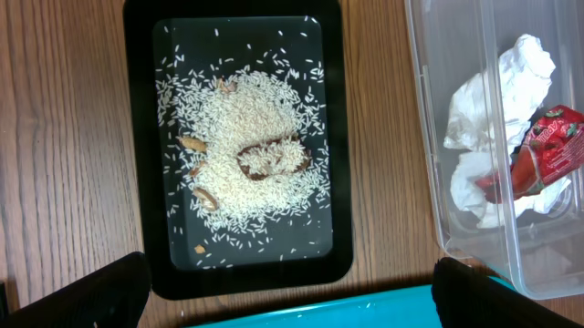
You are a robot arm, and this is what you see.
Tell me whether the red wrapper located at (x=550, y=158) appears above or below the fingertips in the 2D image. above
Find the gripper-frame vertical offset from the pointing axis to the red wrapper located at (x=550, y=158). 0.054 m down
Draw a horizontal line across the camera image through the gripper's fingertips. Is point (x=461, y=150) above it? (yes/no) yes
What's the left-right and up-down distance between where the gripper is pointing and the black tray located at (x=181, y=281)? 0.112 m left, 0.162 m down
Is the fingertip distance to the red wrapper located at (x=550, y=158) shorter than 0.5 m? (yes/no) yes
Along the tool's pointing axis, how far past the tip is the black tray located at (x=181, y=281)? 0.142 m
